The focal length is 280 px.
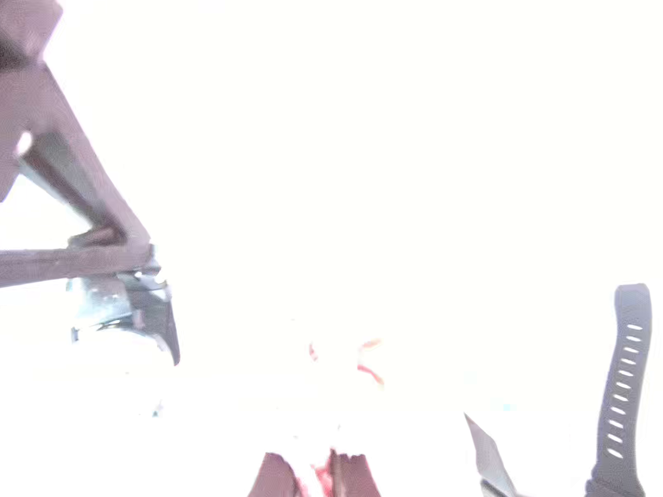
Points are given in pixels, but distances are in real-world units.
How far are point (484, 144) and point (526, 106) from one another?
1.61 inches

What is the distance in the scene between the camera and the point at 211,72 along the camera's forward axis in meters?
0.14

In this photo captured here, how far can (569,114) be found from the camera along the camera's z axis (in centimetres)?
19.0

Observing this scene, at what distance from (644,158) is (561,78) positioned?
0.08 meters

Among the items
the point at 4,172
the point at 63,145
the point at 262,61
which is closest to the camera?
the point at 4,172

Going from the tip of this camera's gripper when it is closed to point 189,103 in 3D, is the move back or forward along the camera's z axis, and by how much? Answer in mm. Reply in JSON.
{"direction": "forward", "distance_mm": 43}

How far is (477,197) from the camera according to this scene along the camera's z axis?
170 mm

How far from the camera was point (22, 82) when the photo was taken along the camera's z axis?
7.2 centimetres

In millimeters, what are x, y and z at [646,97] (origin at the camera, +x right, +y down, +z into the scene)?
(218, -98, 205)

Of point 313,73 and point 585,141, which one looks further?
point 585,141

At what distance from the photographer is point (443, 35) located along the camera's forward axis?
0.17 metres

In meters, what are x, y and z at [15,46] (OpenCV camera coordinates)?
(-0.077, -0.046, 0.064)

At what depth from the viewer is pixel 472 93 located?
0.17 meters

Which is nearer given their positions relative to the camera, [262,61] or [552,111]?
[262,61]

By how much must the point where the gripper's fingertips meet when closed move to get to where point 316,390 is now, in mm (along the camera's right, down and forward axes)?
(0, -14, -18)

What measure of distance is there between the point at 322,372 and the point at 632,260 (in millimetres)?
230

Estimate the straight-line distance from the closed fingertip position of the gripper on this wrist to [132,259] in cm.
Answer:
10.2

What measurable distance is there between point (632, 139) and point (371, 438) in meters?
0.26

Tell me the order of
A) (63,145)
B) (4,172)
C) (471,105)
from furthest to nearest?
(471,105) > (63,145) > (4,172)

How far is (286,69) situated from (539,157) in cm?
16.3

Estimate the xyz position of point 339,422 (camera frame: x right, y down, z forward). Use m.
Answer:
(0.002, 0.047, 0.080)

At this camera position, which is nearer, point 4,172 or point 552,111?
point 4,172

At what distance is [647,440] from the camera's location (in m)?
0.18

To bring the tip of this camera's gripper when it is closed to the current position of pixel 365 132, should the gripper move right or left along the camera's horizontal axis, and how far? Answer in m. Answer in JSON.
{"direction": "right", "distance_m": 0.023}

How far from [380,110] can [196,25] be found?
0.347 ft

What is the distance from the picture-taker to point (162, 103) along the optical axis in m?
0.14

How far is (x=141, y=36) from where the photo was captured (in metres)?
0.14
